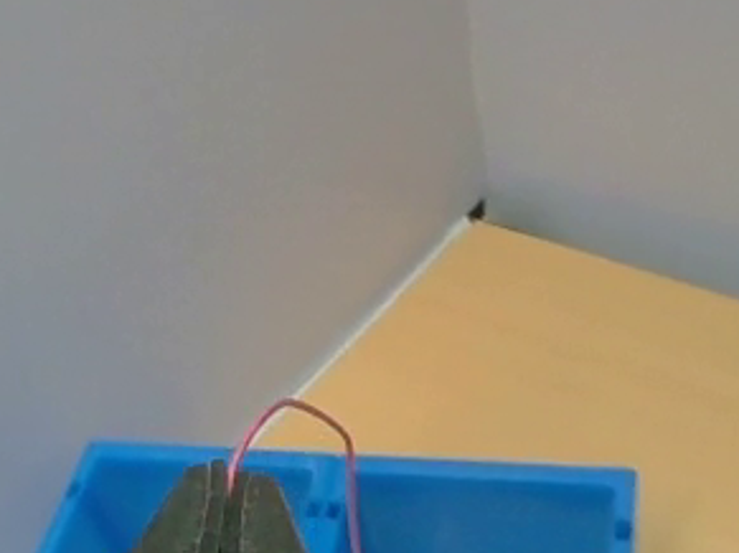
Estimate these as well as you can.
Tell me the distance from the viewpoint to the spot at pixel (532, 201). (Unit: mm) Just the number. -> 819
What depth would a depth sensor at the camera report for the spot at pixel (600, 19)? (Unit: mm) Just the number. -> 686
Tell me how far it is between the spot at pixel (148, 292) and the spot at pixel (532, 201). (Unit: mm) Just the number. -> 361
Depth-wise, the spot at pixel (681, 336) or the spot at pixel (97, 125): which comes first? -> spot at pixel (97, 125)
From this vantage point, how far off is the spot at pixel (148, 292)? (Unit: mm) Just the number. -> 573
I'd like the distance from the camera to the spot at pixel (534, 227). (Unit: mm) Just the number. -> 834
How far back from the lens is the spot at pixel (389, 328)? (Unit: mm) Just the number. -> 762
In the actual world, the spot at pixel (534, 227) is how far from the spot at pixel (389, 328)? (Unit: mm) Just the number. -> 159
